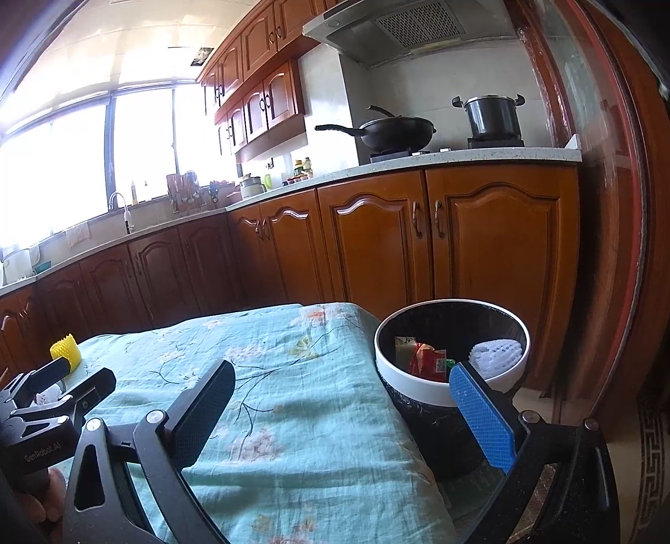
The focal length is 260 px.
Depth difference? the surface at (520, 133) vs. the white-rimmed black bin located at (419, 383).
1) 54.8 centimeters
2) 37.4 centimeters
Answer: 2)
Q: distance between the white-rimmed black bin located at (419, 383) and the surface at (161, 284)?
1) 34.9 centimeters
2) 155.7 centimeters
3) 73.7 centimeters
Answer: 2)
Which is closer to where the photo was taken from, the surface at (362, 267) or the surface at (161, 284)?
1) the surface at (362, 267)
2) the surface at (161, 284)
Answer: 1)
